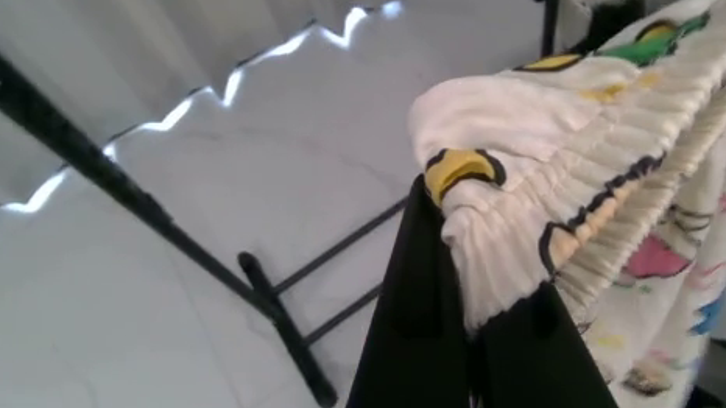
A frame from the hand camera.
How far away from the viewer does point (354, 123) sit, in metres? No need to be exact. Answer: 1.36 metres
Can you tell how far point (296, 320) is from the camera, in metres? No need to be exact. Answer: 1.11 metres
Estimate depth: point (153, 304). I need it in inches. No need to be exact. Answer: 48 inches
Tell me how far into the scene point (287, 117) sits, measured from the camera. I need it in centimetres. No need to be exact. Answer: 143 centimetres
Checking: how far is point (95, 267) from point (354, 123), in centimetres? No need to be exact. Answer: 73 centimetres
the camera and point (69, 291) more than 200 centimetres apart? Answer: no
